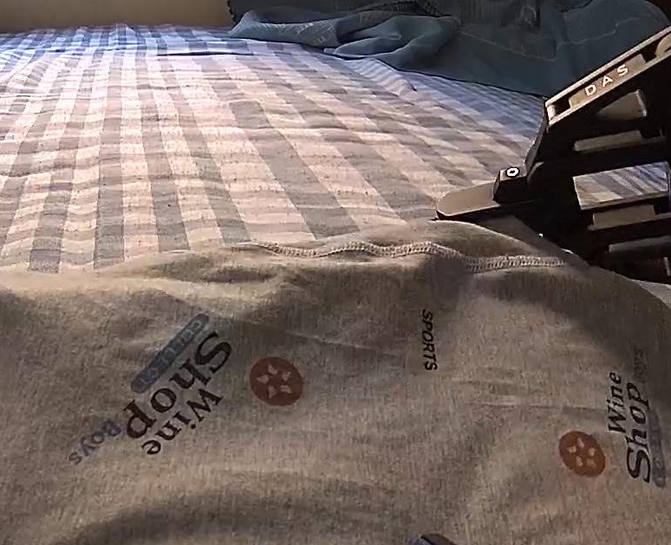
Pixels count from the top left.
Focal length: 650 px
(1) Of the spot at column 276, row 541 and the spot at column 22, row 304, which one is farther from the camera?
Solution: spot at column 22, row 304
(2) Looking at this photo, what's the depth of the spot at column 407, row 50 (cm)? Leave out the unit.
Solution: 97.3
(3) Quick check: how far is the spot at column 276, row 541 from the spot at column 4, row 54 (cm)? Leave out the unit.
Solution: 90.2
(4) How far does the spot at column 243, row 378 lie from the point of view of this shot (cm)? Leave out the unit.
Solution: 18.7
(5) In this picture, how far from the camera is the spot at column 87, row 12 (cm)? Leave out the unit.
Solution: 114.3
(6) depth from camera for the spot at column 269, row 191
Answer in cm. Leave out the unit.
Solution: 38.4
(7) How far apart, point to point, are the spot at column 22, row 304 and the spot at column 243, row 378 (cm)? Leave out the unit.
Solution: 7.6
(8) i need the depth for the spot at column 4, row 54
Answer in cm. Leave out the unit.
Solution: 81.8
